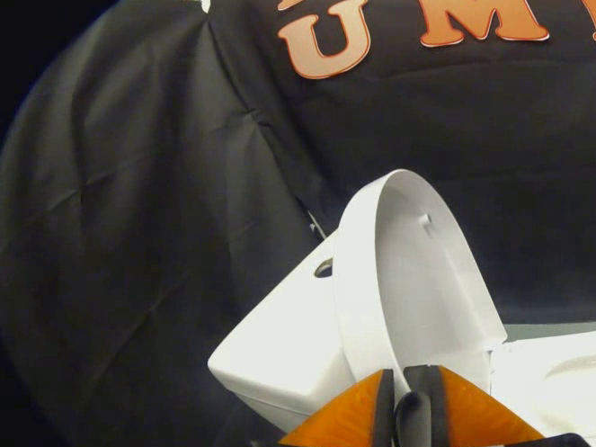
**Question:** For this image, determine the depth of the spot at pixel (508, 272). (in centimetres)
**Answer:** Approx. 84.9 cm

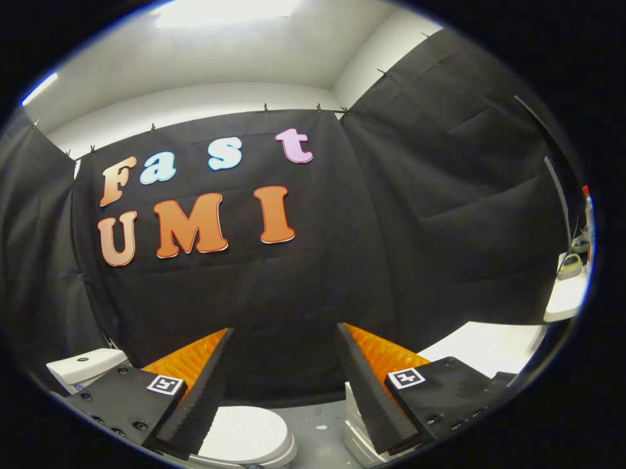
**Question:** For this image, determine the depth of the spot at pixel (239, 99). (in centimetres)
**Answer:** Approx. 174.8 cm

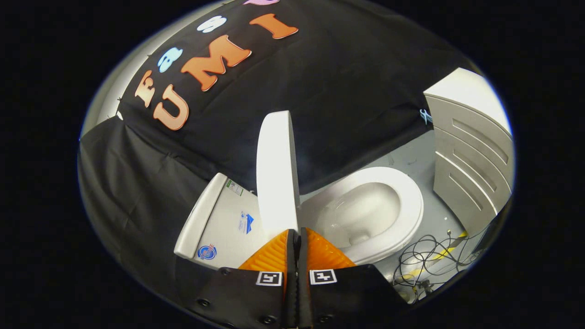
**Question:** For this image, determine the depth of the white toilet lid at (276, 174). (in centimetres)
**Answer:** Approx. 14.2 cm

